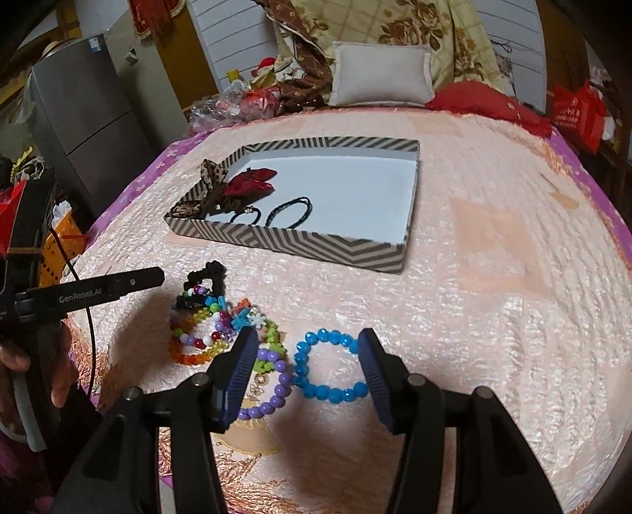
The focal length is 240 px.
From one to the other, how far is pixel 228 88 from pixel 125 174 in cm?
81.2

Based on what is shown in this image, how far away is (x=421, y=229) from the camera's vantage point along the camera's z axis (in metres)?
0.228

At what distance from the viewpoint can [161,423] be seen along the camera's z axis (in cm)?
6.2

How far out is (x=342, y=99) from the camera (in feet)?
2.440

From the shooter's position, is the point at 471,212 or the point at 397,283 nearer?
the point at 397,283

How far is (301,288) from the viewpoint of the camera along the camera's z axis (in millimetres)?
217

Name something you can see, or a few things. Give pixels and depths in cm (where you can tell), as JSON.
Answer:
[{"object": "black scrunchie", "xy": [205, 277], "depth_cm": 25.5}, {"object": "striped tray", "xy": [300, 243], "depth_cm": 22.2}, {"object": "grey fridge", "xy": [91, 119]}, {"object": "blue bead bracelet", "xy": [330, 368]}, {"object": "purple bracelet", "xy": [273, 390]}]

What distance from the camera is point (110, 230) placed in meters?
0.443

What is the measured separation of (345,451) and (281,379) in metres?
0.068

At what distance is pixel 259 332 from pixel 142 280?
11.3 centimetres

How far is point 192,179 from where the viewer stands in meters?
0.482

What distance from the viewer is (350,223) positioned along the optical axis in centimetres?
25.4

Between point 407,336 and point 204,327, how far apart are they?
17.9 centimetres

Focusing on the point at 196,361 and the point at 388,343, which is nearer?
the point at 388,343

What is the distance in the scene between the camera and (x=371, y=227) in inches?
9.54

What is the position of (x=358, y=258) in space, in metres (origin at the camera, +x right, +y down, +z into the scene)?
(0.045, -0.010, 0.204)

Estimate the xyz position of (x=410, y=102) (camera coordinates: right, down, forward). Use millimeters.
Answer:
(374, -599, 650)

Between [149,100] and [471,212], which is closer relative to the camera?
[471,212]
